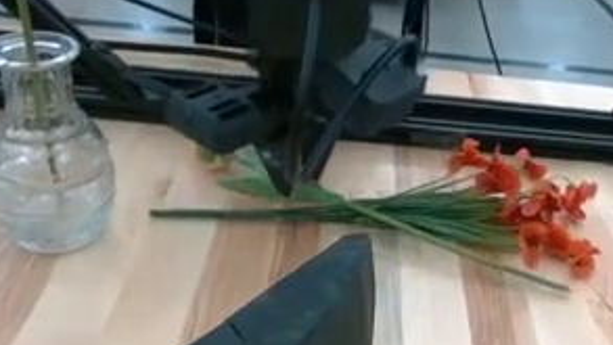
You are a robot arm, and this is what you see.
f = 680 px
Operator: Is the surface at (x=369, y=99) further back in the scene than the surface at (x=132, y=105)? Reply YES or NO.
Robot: NO
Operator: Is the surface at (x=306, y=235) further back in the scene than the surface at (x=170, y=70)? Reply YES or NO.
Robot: NO
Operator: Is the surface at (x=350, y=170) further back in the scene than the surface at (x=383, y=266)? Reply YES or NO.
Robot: YES
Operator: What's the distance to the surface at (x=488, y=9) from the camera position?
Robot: Its depth is about 3772 mm.
